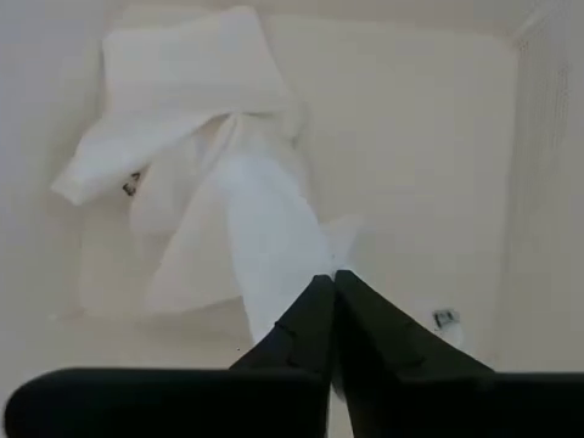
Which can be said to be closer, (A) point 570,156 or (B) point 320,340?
(B) point 320,340

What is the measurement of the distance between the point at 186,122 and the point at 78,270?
15.2cm

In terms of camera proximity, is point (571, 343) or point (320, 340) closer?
point (320, 340)

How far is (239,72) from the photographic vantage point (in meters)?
0.307

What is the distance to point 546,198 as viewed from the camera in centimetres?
30.3

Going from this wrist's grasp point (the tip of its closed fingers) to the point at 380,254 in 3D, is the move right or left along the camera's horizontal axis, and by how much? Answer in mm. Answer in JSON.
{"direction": "right", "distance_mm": 57}

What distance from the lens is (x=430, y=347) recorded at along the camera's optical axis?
0.207ft

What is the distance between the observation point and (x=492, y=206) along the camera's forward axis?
1.002 feet

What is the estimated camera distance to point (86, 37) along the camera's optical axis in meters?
0.299

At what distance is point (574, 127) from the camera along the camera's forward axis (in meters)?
0.302

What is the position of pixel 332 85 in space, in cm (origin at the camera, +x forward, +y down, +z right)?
(31.3, -10.6, 3.2)

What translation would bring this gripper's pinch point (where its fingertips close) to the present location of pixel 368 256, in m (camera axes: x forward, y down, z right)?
(0.200, 0.009, 0.047)

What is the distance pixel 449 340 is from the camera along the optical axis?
30.3cm

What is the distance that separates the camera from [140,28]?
1.028 feet

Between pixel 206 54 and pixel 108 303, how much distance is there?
20.8cm

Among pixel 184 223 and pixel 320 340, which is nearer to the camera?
pixel 320 340

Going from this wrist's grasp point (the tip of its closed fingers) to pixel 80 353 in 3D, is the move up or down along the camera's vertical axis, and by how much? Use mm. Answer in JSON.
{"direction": "down", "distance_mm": 83}

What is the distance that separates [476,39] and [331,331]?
1.044 ft

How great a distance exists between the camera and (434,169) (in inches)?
12.12

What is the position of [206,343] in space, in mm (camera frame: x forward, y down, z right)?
(301, 95, -65)

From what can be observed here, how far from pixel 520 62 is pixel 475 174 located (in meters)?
0.096

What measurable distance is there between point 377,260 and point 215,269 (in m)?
0.125

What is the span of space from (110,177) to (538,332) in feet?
1.087

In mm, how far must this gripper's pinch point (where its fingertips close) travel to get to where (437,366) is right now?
53

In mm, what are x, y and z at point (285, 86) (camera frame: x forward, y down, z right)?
(311, -104, -5)
